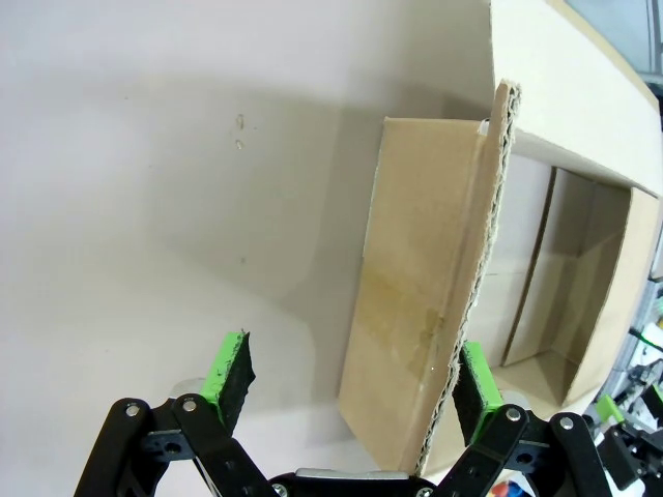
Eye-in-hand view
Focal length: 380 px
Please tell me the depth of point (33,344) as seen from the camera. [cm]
20.4 cm

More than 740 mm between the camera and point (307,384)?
no

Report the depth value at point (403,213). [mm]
234 mm

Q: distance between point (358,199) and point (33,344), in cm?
26.8 cm

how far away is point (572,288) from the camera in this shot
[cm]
44.2 cm

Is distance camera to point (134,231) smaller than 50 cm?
yes

